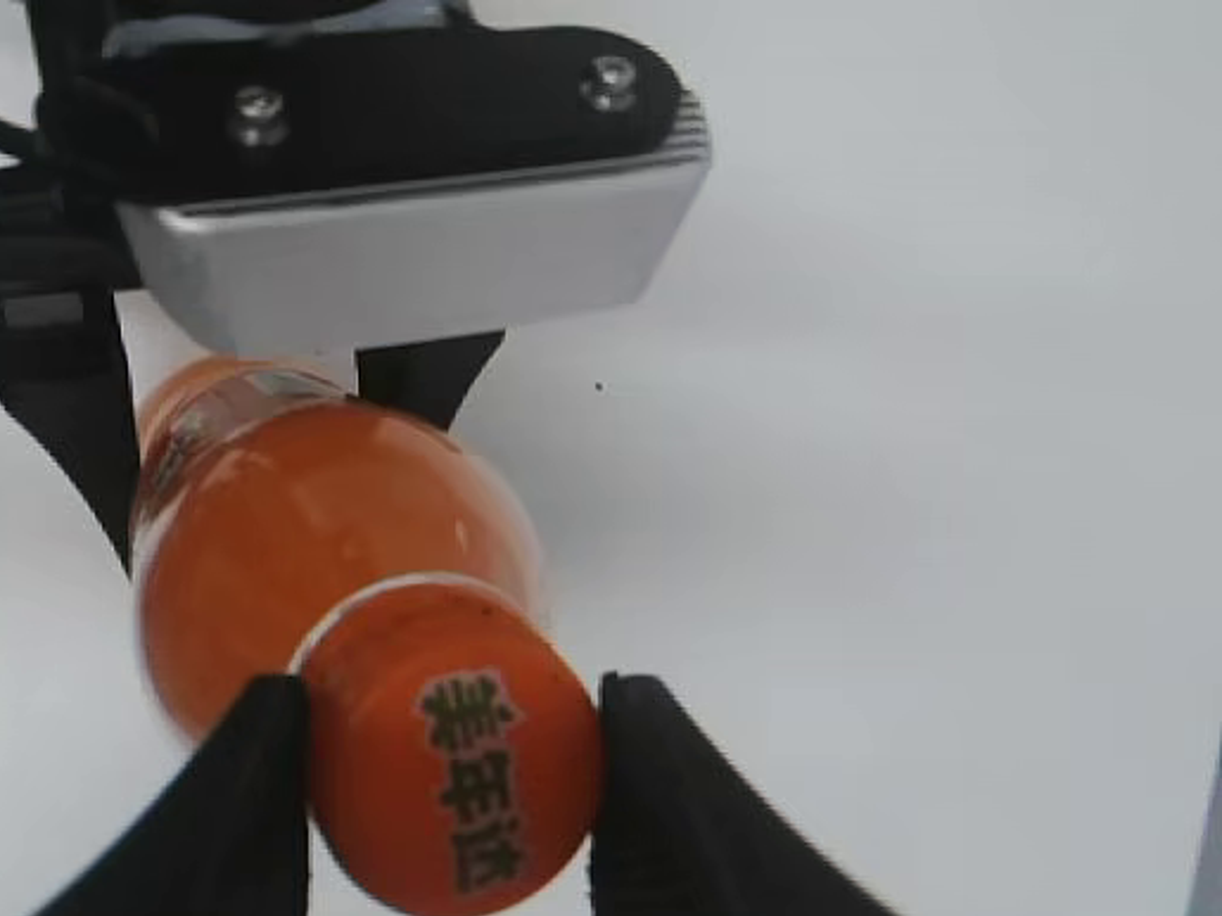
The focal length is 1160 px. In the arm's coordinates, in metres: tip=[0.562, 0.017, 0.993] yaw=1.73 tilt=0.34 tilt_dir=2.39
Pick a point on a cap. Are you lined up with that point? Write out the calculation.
Cap: at (456, 779)
Where the gripper would land: (457, 770)
Offset right in the picture ≈ -0.003 m
Offset up in the picture ≈ 0.005 m
Picture right, in the arm's axes = (cos(yaw), sin(yaw)) = (cos(1.73), sin(1.73)) = (-0.159, 0.987)
Picture up, in the arm's axes = (-sin(yaw), cos(yaw)) = (-0.987, -0.159)
Move = offset right × picture right + offset up × picture up = -0.003 × (-0.159, 0.987) + 0.005 × (-0.987, -0.159) = (-0.004, -0.004) m
New position = tip + move = (0.562, 0.017) + (-0.004, -0.004) = (0.558, 0.013) m
Length of the move = √((-0.004)² + (-0.004)²) = 0.006 m
Lined up (within 0.02 m)? 0.006 < 0.02, so yes
